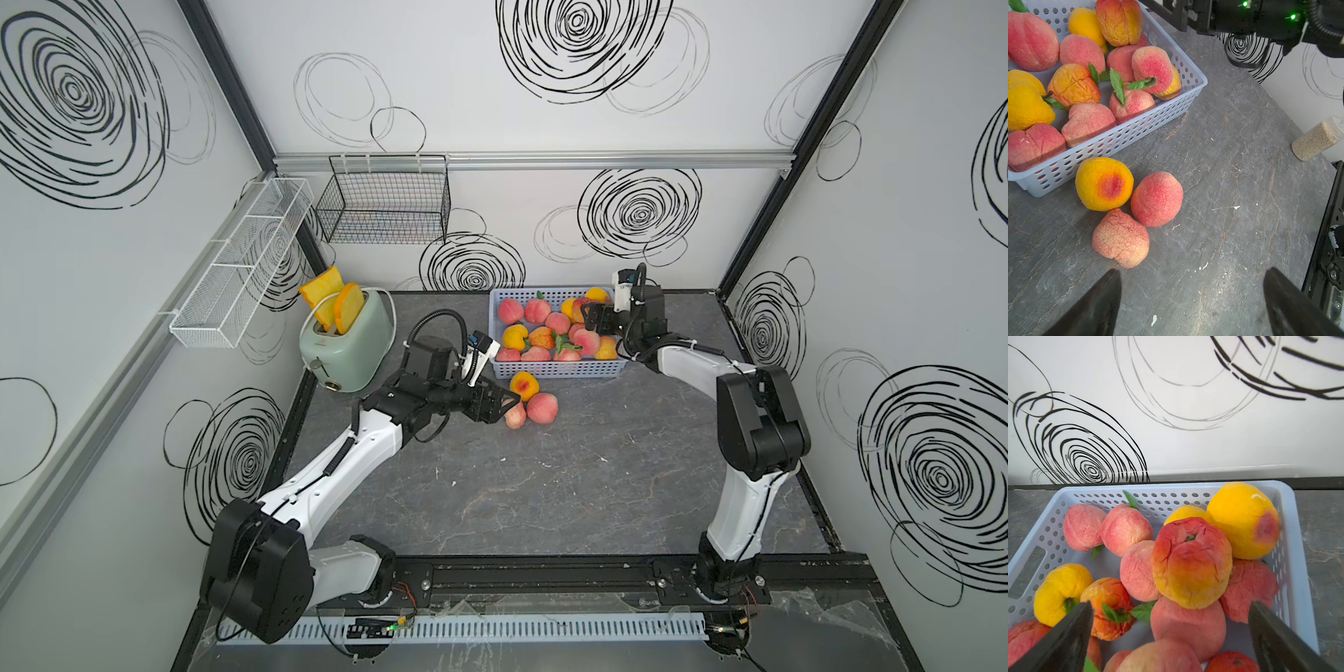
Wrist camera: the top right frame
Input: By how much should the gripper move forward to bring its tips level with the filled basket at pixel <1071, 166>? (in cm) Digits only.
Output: 16
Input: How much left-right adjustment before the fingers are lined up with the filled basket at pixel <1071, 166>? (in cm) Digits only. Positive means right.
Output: -15
